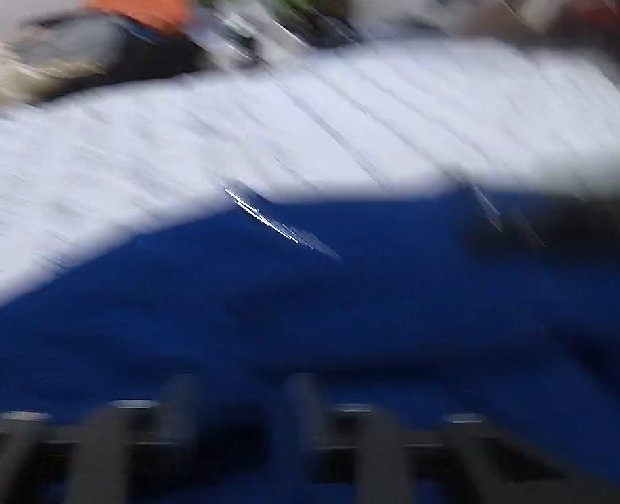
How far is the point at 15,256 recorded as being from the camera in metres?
0.322

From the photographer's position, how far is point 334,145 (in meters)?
0.494

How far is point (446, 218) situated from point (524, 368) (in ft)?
0.499

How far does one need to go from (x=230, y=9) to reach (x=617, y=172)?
718 millimetres

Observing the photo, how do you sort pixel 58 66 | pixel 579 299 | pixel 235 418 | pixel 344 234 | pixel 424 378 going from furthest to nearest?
pixel 58 66
pixel 344 234
pixel 579 299
pixel 424 378
pixel 235 418

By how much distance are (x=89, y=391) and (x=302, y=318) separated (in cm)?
10.8

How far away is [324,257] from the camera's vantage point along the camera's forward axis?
1.009 feet

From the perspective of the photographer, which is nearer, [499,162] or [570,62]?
[499,162]

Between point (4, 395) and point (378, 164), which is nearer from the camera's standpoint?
point (4, 395)

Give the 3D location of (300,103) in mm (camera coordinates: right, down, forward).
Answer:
(-9, -187, 618)

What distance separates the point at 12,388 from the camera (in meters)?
0.205

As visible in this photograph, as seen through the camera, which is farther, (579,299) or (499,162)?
(499,162)

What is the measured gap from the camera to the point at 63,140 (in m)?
0.530

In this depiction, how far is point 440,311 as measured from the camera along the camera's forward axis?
0.828 feet

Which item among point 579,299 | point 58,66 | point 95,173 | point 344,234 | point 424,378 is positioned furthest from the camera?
point 58,66

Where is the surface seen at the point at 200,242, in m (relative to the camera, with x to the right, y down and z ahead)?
(-0.072, -0.006, 0.326)

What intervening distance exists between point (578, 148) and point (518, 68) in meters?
0.385

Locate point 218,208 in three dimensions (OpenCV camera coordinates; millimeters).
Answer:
(-67, -32, 365)

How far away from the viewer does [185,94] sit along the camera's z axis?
668 millimetres

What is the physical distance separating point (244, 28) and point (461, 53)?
1.343 feet

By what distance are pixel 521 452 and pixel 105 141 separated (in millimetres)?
531

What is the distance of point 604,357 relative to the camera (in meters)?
0.234

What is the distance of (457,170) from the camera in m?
0.450
